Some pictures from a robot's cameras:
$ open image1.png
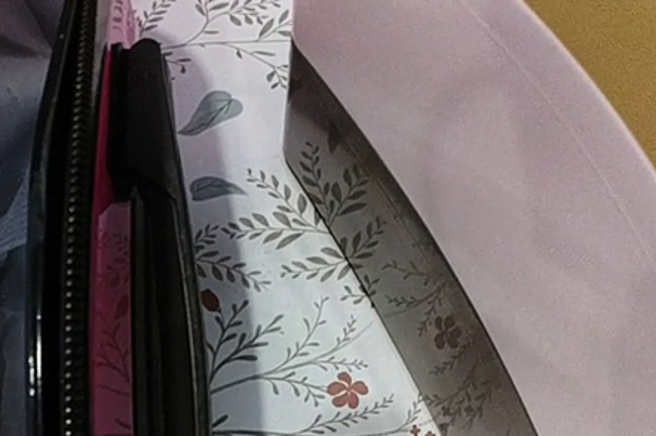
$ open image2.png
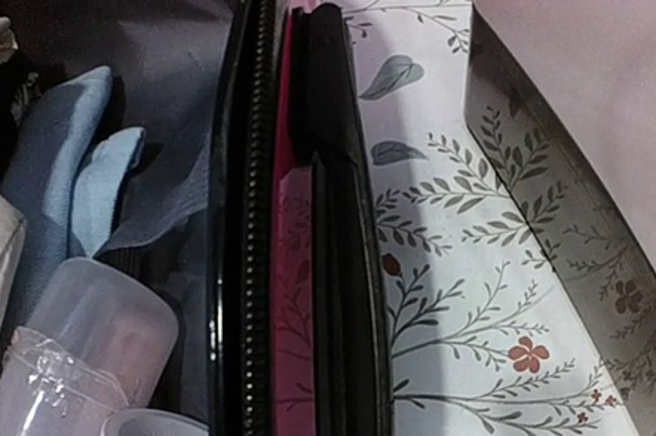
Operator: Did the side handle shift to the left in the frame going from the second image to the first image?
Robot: yes
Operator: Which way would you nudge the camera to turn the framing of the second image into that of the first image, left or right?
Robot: right
